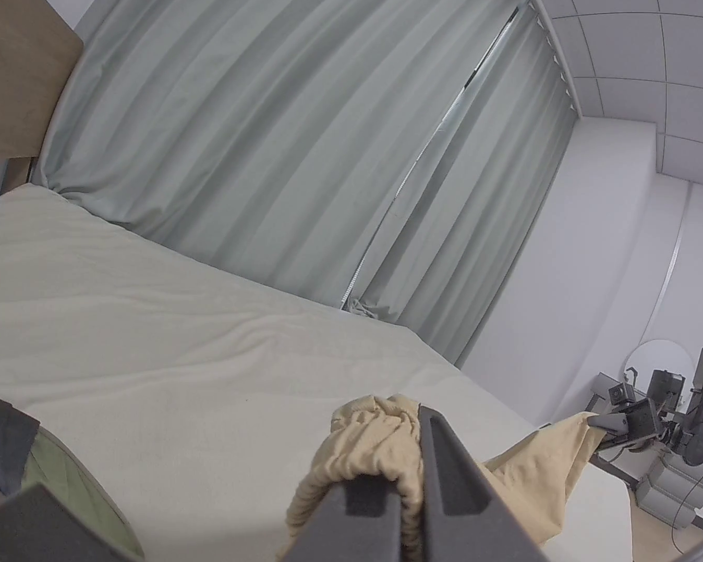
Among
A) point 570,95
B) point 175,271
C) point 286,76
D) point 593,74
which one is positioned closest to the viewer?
point 175,271

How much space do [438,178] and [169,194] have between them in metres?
1.25

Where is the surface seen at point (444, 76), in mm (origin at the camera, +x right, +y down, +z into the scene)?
(440, -1073, 1136)

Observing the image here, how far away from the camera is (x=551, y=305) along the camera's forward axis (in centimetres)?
180.5

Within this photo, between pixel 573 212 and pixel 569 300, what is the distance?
77.7 centimetres

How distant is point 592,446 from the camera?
0.669ft

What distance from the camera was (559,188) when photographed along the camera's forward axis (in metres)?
1.88

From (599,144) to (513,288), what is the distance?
5.419 feet

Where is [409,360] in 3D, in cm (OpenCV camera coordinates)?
(24.3, 34.6, 112.8)

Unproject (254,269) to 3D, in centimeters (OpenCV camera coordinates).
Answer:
(-41.4, -4.6, 115.2)

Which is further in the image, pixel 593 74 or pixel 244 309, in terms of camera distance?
pixel 593 74

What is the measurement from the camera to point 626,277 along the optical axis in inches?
64.63

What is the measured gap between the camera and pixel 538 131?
159.2 cm

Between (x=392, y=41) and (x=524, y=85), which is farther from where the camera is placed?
(x=524, y=85)

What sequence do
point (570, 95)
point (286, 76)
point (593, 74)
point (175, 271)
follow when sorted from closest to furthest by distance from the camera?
1. point (175, 271)
2. point (286, 76)
3. point (593, 74)
4. point (570, 95)

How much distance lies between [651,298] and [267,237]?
9.777ft

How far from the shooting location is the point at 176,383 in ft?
1.33

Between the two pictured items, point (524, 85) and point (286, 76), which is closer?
point (286, 76)

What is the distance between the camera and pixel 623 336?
157.6cm

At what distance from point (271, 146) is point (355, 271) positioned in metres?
0.71

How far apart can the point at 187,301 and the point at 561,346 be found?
237.0 centimetres

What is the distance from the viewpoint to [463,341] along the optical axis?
204.4 cm

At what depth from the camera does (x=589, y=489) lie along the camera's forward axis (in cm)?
50.7
